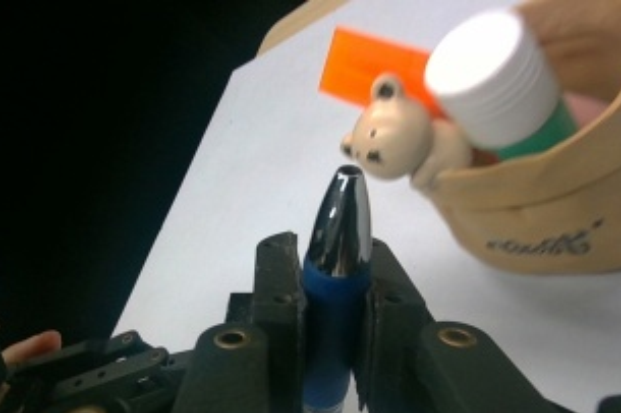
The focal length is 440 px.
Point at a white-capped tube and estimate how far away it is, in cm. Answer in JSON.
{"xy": [491, 76], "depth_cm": 10.4}
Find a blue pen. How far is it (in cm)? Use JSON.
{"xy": [332, 296], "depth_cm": 8.3}
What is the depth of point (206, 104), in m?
1.242
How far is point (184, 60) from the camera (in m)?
1.216
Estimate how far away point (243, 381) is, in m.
0.061
